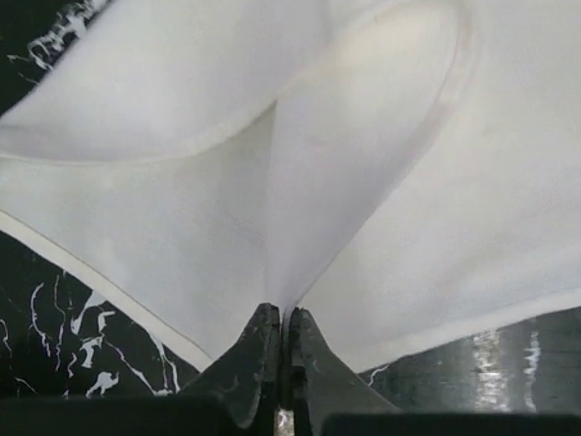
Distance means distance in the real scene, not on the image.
the point at <452, 358> to the point at <19, 200> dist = 24 centimeters
depth order the point at <166, 150> vs the point at <553, 166> - farther = The point at <166, 150>
the point at <381, 359> z distance from camera = 24 centimeters
shallower of the point at <86, 253> and the point at <452, 358> = The point at <452, 358>
